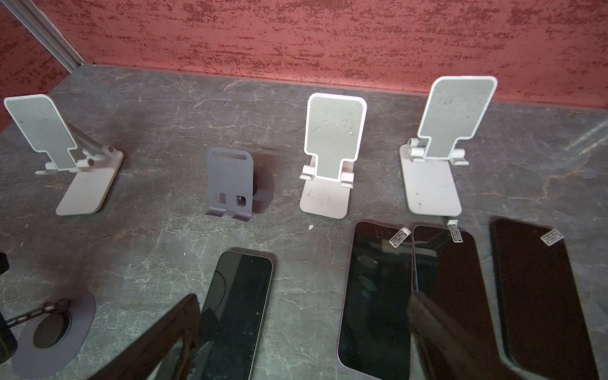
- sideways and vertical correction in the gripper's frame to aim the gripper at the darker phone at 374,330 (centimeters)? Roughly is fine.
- 8 cm to the right, then 14 cm down
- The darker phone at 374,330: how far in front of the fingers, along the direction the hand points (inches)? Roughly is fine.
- 3 in
